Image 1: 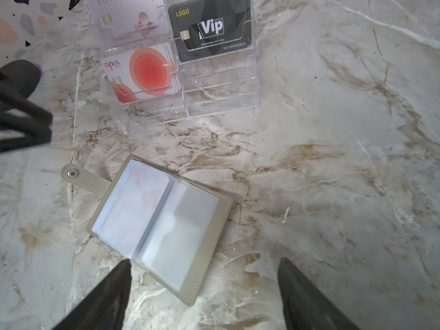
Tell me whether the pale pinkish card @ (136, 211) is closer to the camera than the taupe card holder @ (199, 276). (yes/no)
No
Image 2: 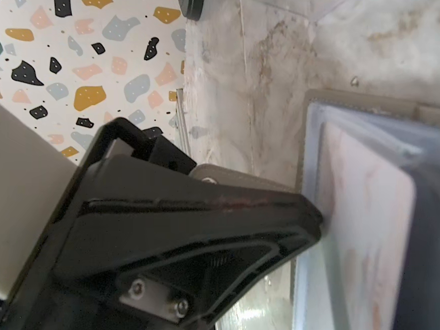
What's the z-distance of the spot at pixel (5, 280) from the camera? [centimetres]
12.5 cm
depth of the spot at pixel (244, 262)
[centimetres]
11.9 cm
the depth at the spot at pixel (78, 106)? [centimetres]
64.1 cm
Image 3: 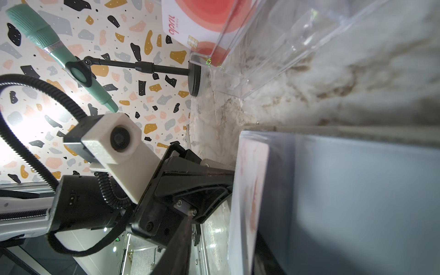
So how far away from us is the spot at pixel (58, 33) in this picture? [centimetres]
42.4 cm
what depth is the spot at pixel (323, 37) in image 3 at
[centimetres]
7.2 cm
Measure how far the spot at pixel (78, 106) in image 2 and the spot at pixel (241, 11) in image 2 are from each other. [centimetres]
49.1 cm
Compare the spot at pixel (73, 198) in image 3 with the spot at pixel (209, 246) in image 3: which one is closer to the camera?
The spot at pixel (73, 198) in image 3
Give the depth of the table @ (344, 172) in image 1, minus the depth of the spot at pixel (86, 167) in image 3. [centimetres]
-45.8 cm
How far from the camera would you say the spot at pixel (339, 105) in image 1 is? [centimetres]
24.3 cm
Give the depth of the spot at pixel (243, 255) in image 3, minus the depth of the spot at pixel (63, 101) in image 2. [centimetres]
-55.3 cm
